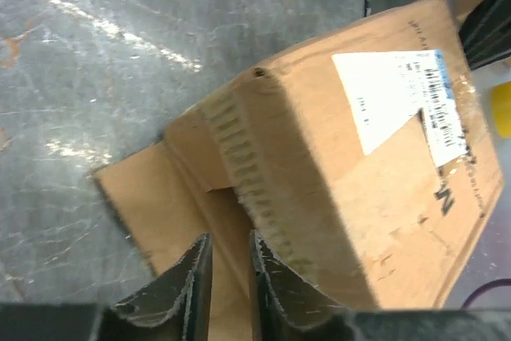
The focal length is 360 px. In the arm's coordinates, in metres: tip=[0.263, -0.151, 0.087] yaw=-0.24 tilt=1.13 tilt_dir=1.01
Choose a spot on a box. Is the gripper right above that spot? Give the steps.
Box: at (380, 227)
Going straight down, the gripper lands at: (156, 245)
Offset right in the image ~ 0.076 m
Offset up in the image ~ 0.008 m
Image right, in the arm's axes = (cos(yaw), sin(yaw)) = (cos(-0.24), sin(-0.24)) = (0.971, -0.238)
Image up, in the arm's axes = (-sin(yaw), cos(yaw)) = (0.238, 0.971)
Move = offset right * image right + offset up * image up = 0.076 * (0.971, -0.238) + 0.008 * (0.238, 0.971) = (0.076, -0.010) m
Target = tip + move = (0.263, -0.151) + (0.076, -0.010) = (0.339, -0.161) m
Length of the move = sqrt(0.076**2 + (-0.010)**2) = 0.077 m
Lined up (within 0.02 m)? 0.077 >= 0.02, so no
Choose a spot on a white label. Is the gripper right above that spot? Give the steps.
White label: at (388, 86)
Going straight down, the gripper lands at: (156, 245)
Offset right in the image ~ 0.096 m
Offset up in the image ~ 0.088 m
Image right, in the arm's axes = (cos(yaw), sin(yaw)) = (cos(-0.24), sin(-0.24)) = (0.971, -0.238)
Image up, in the arm's axes = (-sin(yaw), cos(yaw)) = (0.238, 0.971)
Move = offset right * image right + offset up * image up = 0.096 * (0.971, -0.238) + 0.088 * (0.238, 0.971) = (0.114, 0.063) m
Target = tip + move = (0.263, -0.151) + (0.114, 0.063) = (0.377, -0.088) m
Length of the move = sqrt(0.114**2 + 0.063**2) = 0.130 m
Lined up (within 0.02 m)? 0.130 >= 0.02, so no
